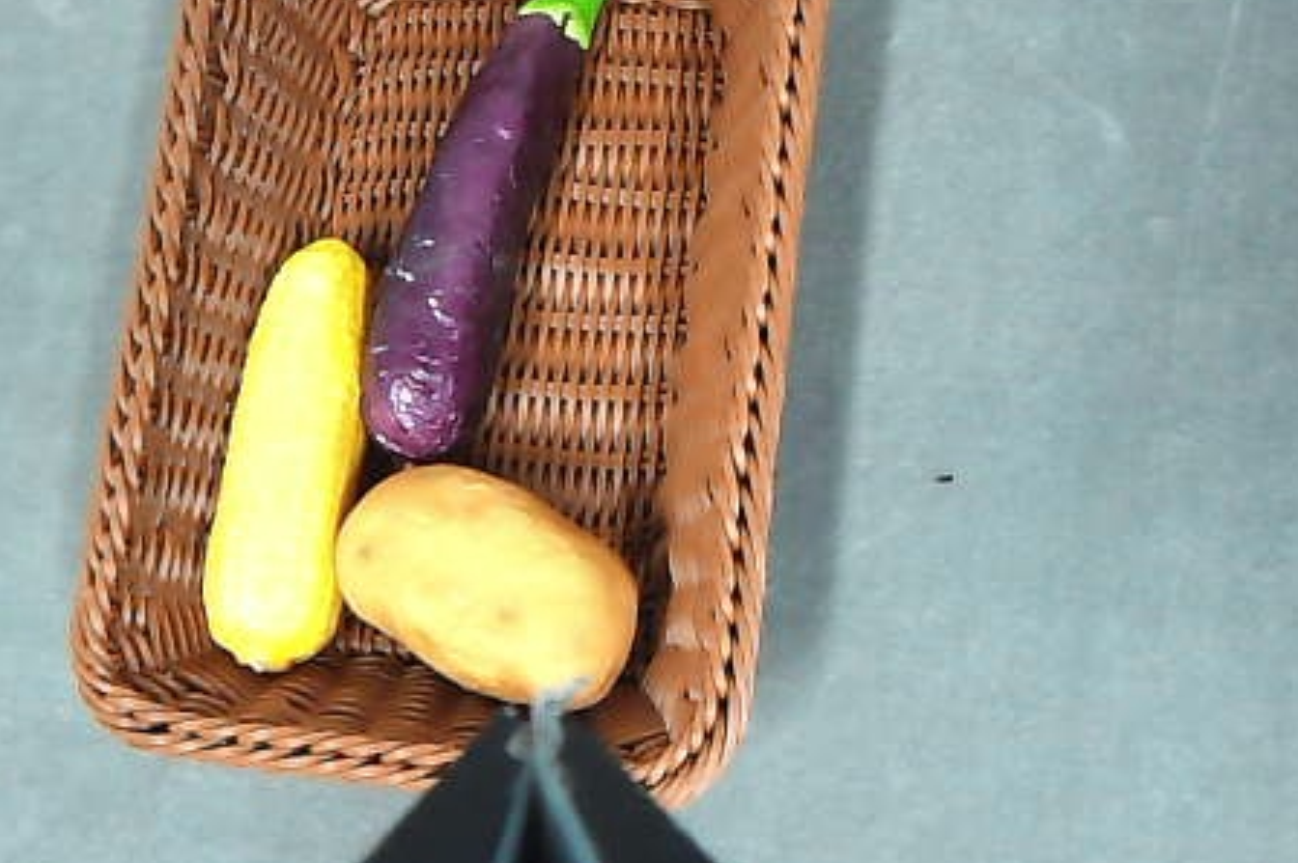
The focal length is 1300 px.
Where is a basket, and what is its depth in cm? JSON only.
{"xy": [754, 459], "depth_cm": 35.0}
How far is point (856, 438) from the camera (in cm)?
40.8
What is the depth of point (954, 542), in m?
0.398
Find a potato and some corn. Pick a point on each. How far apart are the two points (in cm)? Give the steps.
Potato: pixel (488, 586), depth ≈ 34.6 cm
Corn: pixel (288, 459), depth ≈ 37.9 cm
Gap across the image ≈ 6.9 cm
Depth gap = 37.9 − 34.6 = 3.3 cm
Straight-line distance = √(gap across the image² + depth gap²) = √(6.9² + 3.3²) = 7.6 cm
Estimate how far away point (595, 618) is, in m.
0.348
